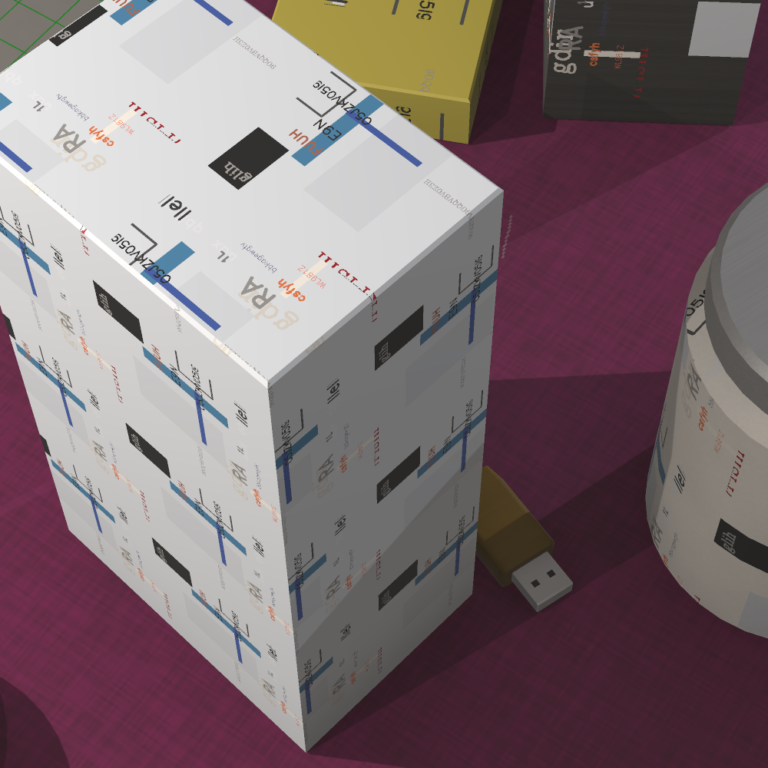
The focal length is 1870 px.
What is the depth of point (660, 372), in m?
0.552
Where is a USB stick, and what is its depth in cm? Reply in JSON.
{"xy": [517, 544], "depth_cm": 51.0}
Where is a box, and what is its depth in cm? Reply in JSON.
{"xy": [250, 340], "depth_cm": 34.5}
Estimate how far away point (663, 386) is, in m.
0.550
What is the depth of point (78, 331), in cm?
40.1
